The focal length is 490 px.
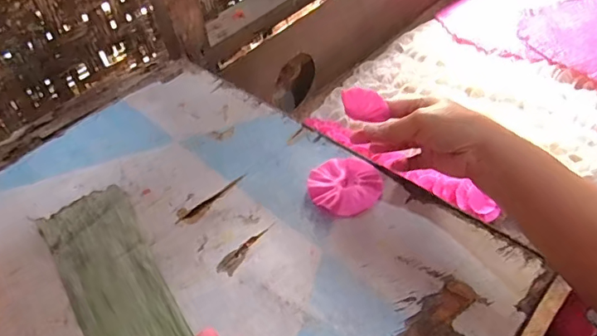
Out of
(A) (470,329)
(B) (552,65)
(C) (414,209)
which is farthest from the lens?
(B) (552,65)

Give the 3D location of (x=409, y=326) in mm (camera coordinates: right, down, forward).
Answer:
(90, 129, 398)

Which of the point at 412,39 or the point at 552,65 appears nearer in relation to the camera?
the point at 552,65

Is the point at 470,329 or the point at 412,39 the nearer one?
the point at 470,329

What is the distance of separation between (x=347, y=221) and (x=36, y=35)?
55.2 cm

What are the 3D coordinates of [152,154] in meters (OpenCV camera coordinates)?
(-0.167, -0.015, 0.556)

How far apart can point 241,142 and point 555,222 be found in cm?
32.7

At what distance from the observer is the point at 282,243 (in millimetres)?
463

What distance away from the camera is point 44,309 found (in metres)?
0.43

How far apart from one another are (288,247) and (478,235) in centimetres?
17.7

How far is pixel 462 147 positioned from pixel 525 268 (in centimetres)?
12.1

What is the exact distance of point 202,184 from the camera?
1.707 ft

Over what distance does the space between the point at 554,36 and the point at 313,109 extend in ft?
1.68

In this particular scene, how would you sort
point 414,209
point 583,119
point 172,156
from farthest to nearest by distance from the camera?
1. point 583,119
2. point 172,156
3. point 414,209

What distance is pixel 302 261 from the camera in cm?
44.7

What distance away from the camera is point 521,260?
430mm

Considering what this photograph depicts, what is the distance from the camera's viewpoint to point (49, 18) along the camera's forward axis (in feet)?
2.34

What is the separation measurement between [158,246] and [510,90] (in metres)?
0.72

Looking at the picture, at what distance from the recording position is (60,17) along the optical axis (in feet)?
2.39

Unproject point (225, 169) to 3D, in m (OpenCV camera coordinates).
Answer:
(-0.080, 0.002, 0.534)

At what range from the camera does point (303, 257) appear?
0.45 metres

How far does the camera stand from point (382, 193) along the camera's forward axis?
0.49 metres

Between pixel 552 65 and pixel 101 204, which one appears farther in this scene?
pixel 552 65
